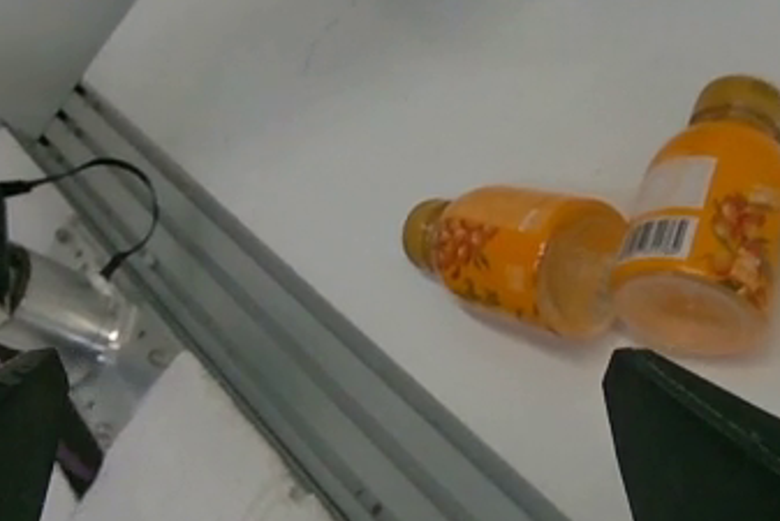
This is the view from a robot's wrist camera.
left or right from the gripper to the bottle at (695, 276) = right
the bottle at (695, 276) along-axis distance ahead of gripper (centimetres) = 13
